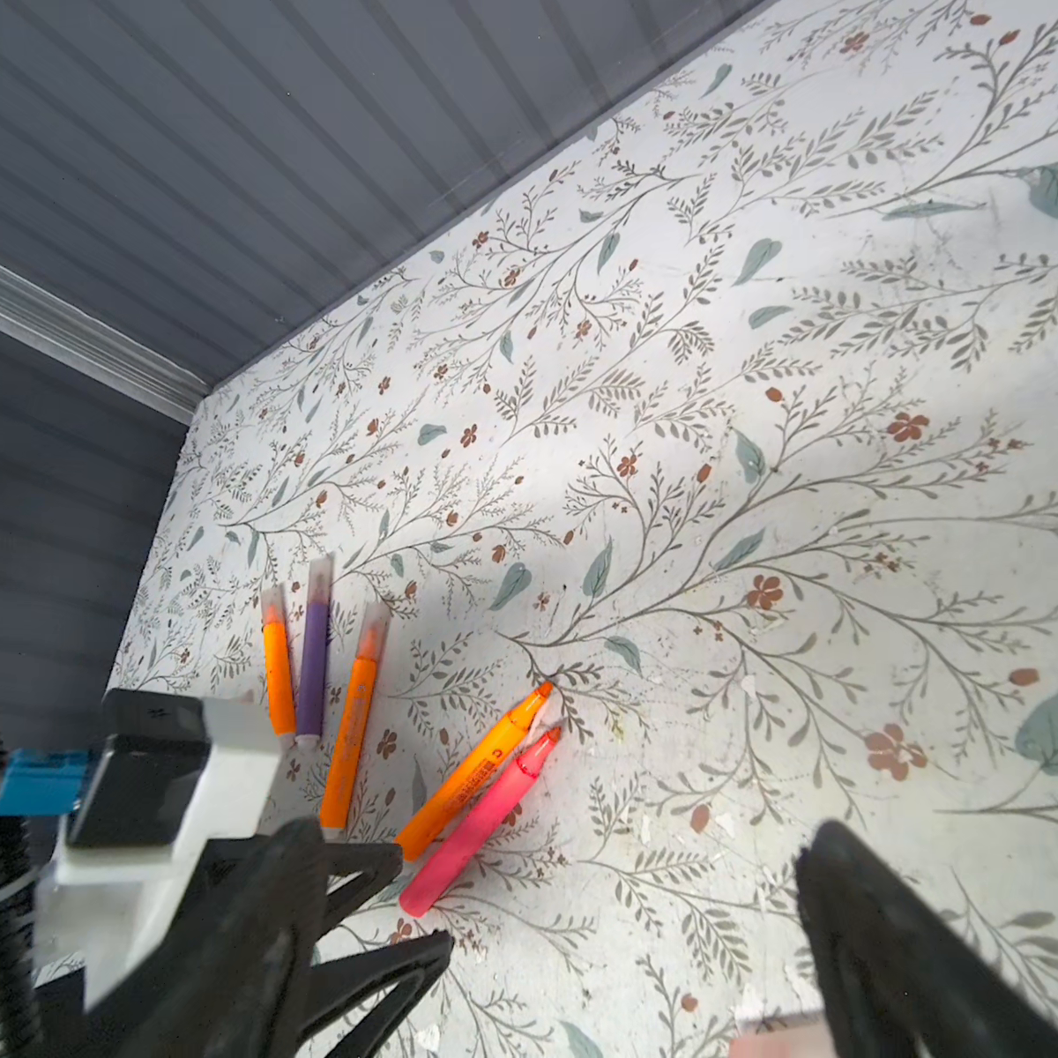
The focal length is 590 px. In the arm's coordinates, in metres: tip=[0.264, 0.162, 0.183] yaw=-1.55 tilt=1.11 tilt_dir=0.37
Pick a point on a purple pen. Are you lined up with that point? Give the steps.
Purple pen: at (316, 644)
Spot straight below the gripper: (824, 870)
Offset right in the picture ≈ -0.318 m
Offset up in the picture ≈ 0.140 m
Picture right, in the arm's axes = (cos(yaw), sin(yaw)) = (cos(-1.55), sin(-1.55)) = (0.021, -1.000)
Picture up, in the arm's axes = (-sin(yaw), cos(yaw)) = (1.000, 0.021)
Move = offset right · picture right + offset up · picture up = -0.318 · (0.021, -1.000) + 0.140 · (1.000, 0.021) = (0.133, 0.321) m
Goal = tip + move = (0.264, 0.162) + (0.133, 0.321) = (0.397, 0.483) m
Distance to move = √(0.133² + 0.321²) = 0.347 m
Lined up (within 0.02 m)? 0.347 ≥ 0.02, so no
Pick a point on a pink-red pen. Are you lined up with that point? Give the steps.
Pink-red pen: at (445, 865)
Spot straight below the gripper: (824, 870)
Offset right in the picture ≈ -0.177 m
Offset up in the picture ≈ 0.006 m
Picture right, in the arm's axes = (cos(yaw), sin(yaw)) = (cos(-1.55), sin(-1.55)) = (0.021, -1.000)
Picture up, in the arm's axes = (-sin(yaw), cos(yaw)) = (1.000, 0.021)
Move = offset right · picture right + offset up · picture up = -0.177 · (0.021, -1.000) + 0.006 · (1.000, 0.021) = (0.002, 0.177) m
Goal = tip + move = (0.264, 0.162) + (0.002, 0.177) = (0.266, 0.339) m
Distance to move = √(0.002² + 0.177²) = 0.177 m
Lined up (within 0.02 m)? 0.177 ≥ 0.02, so no
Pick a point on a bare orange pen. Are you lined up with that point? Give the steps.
Bare orange pen: at (280, 696)
Spot straight below the gripper: (824, 870)
Offset right in the picture ≈ -0.350 m
Offset up in the picture ≈ 0.109 m
Picture right, in the arm's axes = (cos(yaw), sin(yaw)) = (cos(-1.55), sin(-1.55)) = (0.021, -1.000)
Picture up, in the arm's axes = (-sin(yaw), cos(yaw)) = (1.000, 0.021)
Move = offset right · picture right + offset up · picture up = -0.350 · (0.021, -1.000) + 0.109 · (1.000, 0.021) = (0.102, 0.352) m
Goal = tip + move = (0.264, 0.162) + (0.102, 0.352) = (0.366, 0.514) m
Distance to move = √(0.102² + 0.352²) = 0.366 m
Lined up (within 0.02 m)? 0.366 ≥ 0.02, so no
